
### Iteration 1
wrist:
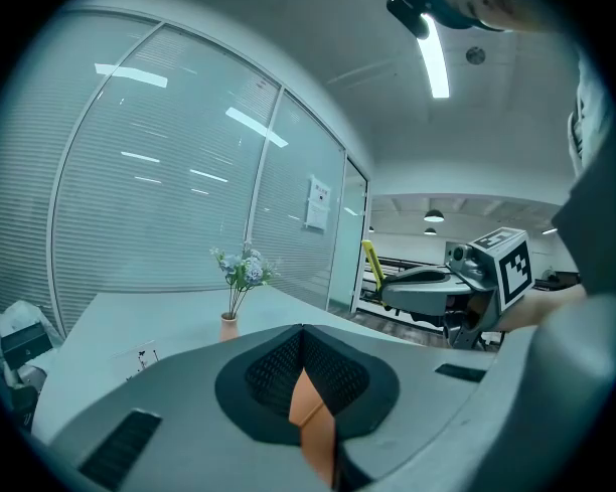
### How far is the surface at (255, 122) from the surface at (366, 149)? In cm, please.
227 cm

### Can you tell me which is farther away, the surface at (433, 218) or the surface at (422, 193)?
the surface at (433, 218)

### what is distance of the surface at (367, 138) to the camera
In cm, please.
241 cm


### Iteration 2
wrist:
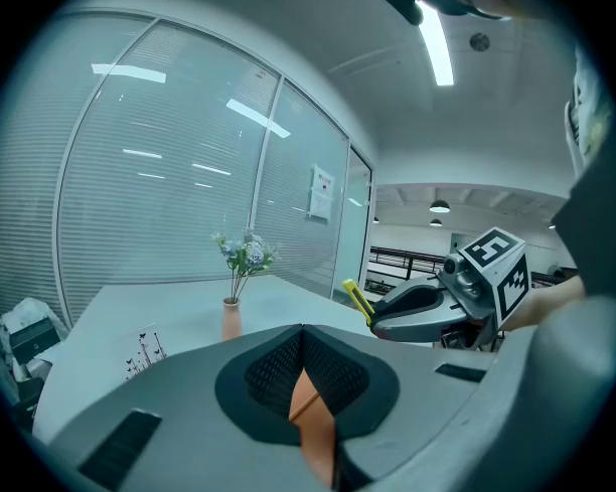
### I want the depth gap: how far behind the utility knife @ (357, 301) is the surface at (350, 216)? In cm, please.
195 cm

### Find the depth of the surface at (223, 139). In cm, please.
73 cm

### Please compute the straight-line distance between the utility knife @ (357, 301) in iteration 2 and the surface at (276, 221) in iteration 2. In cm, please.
103 cm

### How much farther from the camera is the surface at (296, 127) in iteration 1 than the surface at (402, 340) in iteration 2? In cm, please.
103 cm


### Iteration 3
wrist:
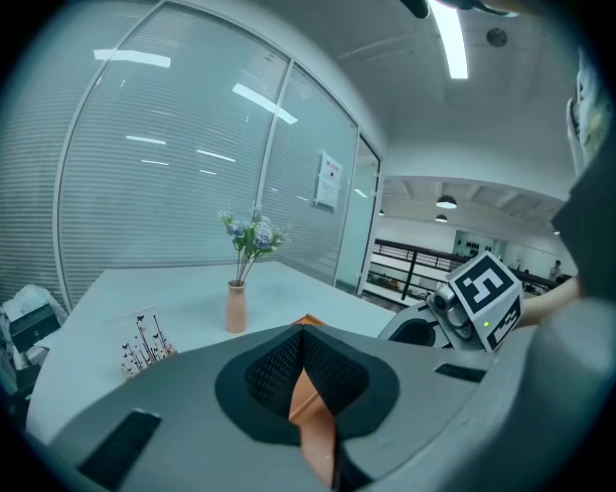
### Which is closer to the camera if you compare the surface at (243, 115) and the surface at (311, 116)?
the surface at (243, 115)

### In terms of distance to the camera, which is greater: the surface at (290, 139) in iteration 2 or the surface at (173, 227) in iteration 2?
the surface at (290, 139) in iteration 2

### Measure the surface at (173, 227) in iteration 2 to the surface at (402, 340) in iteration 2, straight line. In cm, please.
95 cm

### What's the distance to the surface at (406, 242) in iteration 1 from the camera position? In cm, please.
344 cm

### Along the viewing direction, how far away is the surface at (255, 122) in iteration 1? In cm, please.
86 cm

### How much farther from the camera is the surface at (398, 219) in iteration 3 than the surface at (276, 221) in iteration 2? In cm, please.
241 cm

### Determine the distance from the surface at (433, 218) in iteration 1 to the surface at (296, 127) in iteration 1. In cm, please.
378 cm

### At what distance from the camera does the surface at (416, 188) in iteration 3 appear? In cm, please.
312 cm

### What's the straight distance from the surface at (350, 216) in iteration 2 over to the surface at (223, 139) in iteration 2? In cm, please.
178 cm

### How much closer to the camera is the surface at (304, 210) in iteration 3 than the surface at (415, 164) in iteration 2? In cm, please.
86 cm

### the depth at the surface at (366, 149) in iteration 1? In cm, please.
238 cm

